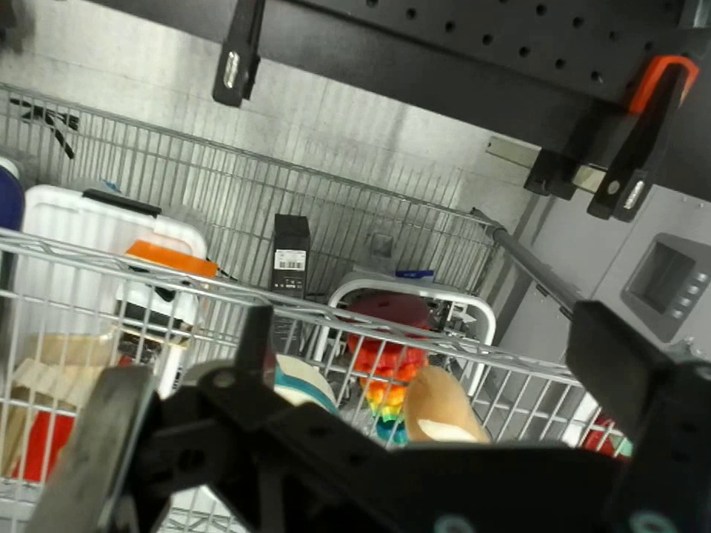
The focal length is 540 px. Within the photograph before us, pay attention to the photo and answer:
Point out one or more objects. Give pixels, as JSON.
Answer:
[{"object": "brown loaf", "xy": [443, 404]}]

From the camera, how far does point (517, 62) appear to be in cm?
36.1

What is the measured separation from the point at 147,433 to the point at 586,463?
0.260 ft

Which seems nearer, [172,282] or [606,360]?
[606,360]

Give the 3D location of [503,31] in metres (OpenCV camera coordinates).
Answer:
(0.094, -0.151, 0.354)

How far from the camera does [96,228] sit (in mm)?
862

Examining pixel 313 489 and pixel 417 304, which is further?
pixel 417 304

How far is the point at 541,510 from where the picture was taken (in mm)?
84

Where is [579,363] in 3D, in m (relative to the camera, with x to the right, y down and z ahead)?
(0.065, 0.028, 0.160)

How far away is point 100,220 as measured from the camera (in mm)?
859

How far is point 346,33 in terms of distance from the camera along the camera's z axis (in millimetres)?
354

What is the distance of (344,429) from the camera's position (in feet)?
0.30

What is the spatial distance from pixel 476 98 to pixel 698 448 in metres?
0.32

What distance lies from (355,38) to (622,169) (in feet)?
0.66

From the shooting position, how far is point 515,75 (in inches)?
14.75

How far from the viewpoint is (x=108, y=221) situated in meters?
0.86

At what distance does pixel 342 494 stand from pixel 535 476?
0.03 metres

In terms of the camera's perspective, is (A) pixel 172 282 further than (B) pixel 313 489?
Yes
